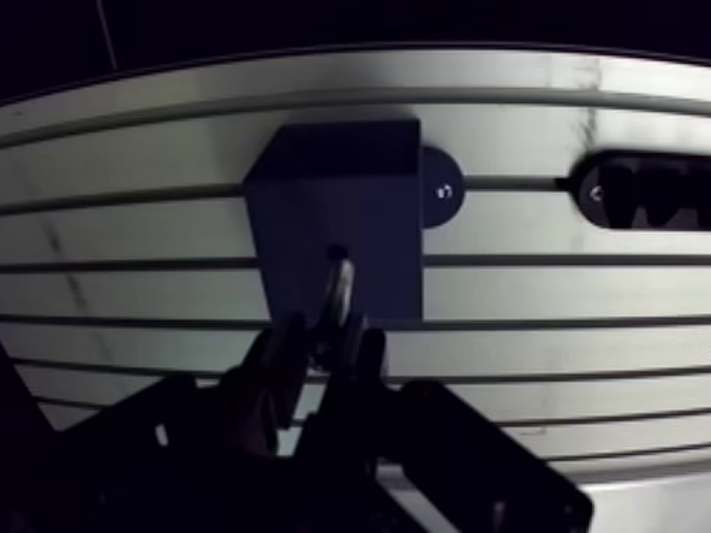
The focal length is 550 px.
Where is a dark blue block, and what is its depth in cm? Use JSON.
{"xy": [332, 180], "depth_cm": 21.7}
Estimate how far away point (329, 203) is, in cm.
22.2
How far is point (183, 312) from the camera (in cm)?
34.9
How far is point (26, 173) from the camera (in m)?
0.285
